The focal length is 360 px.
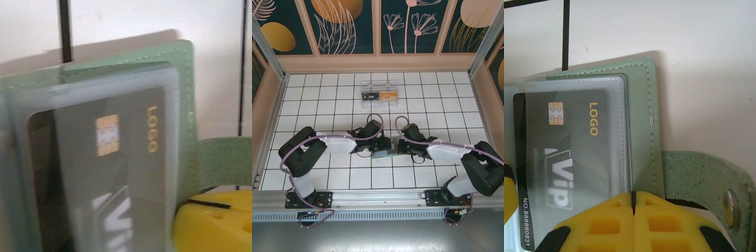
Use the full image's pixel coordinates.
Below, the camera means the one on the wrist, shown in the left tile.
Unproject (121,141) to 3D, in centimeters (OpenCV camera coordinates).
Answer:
(-0.2, 0.5, 10.8)

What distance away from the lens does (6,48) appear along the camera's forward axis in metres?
0.089

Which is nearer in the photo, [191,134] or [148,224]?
[148,224]

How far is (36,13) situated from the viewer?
0.309 feet

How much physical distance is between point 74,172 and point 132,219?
0.031 meters

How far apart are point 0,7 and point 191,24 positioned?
0.080 metres

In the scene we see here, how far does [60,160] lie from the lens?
0.093 metres

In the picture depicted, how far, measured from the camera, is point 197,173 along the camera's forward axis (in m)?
0.148

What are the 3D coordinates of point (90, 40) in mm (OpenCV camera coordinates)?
(-11, -26, 108)

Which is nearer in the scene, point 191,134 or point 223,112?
point 191,134

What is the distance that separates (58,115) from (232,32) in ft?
0.340

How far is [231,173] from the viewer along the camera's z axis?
15.1cm

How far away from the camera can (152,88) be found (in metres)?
0.117

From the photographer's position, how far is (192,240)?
0.128 meters

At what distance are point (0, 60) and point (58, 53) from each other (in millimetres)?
18

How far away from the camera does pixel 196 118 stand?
15.3 cm

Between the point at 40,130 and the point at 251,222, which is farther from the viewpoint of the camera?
the point at 251,222

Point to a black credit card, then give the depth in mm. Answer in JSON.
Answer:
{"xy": [117, 179], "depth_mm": 109}
